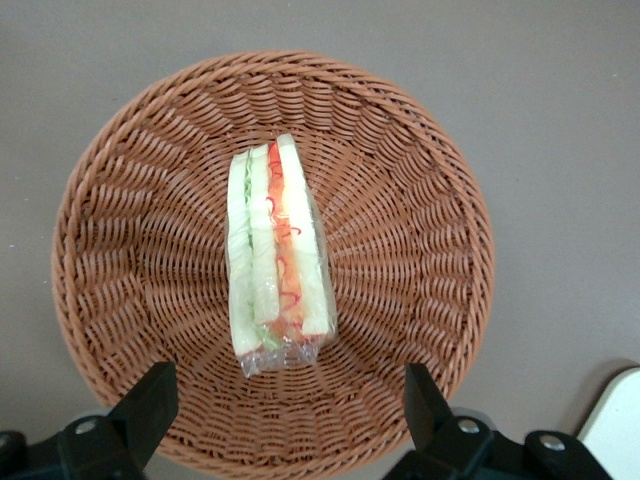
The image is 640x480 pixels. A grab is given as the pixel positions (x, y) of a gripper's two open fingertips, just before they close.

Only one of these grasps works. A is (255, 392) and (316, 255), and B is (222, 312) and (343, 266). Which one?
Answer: B

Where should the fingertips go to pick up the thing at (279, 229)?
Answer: [[210, 284], [340, 237]]

